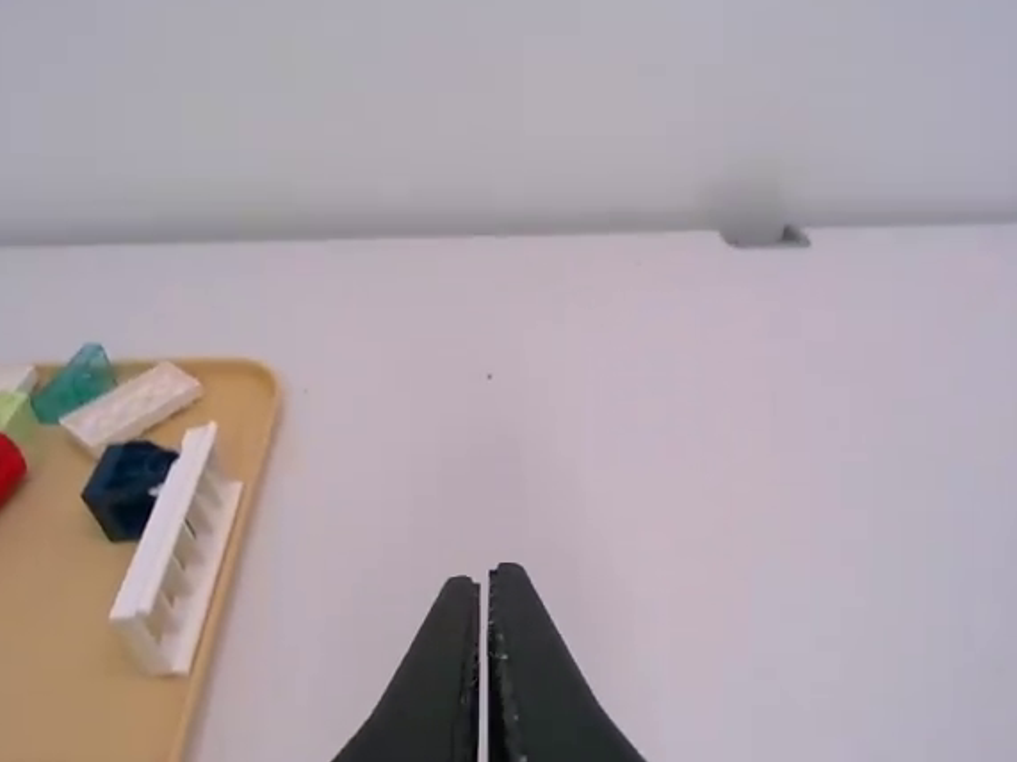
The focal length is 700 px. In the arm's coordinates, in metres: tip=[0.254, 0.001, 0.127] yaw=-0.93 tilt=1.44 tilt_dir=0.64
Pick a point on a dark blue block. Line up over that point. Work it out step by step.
Dark blue block: at (130, 488)
Going straight down, the gripper lands: below the picture
Gap right in the picture ≈ -0.149 m
Gap up in the picture ≈ 0.153 m
Picture right, in the arm's axes = (cos(yaw), sin(yaw)) = (cos(-0.93), sin(-0.93)) = (0.598, -0.802)
Picture up, in the arm's axes = (-sin(yaw), cos(yaw)) = (0.802, 0.598)
Move = gap right × picture right + gap up × picture up = -0.149 × (0.598, -0.802) + 0.153 × (0.802, 0.598) = (0.034, 0.211) m
Target = tip + move = (0.254, 0.001) + (0.034, 0.211) = (0.288, 0.212) m
Distance to move = √(0.034² + 0.211²) = 0.214 m
Already lined up (within 0.02 m)? 0.214 ≥ 0.02, so no
